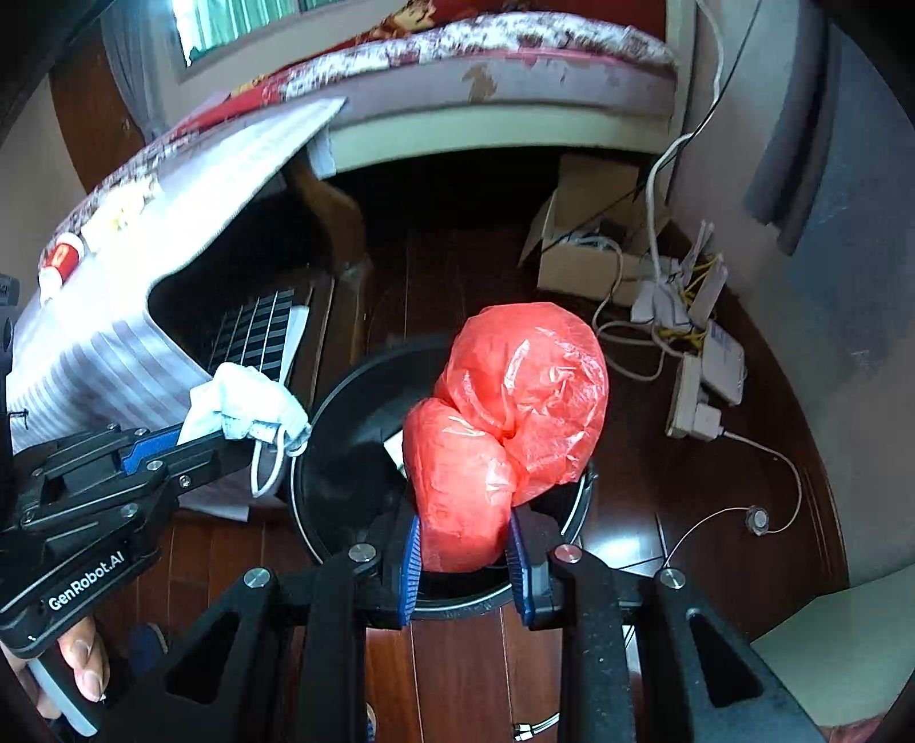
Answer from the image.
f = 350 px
Given the location of the red plastic bag seen at [462, 475], what camera-frame translation (left/right, up/down, forward/back) would bring the blue face mask seen at [243, 403] to it? Answer in cm.
Answer:
Right 7.6cm / down 1.9cm / back 1.3cm
With the gripper fingers opening to 1cm, is the red plastic bag seen at [462, 475] narrow enough to fit between them?
Answer:
No
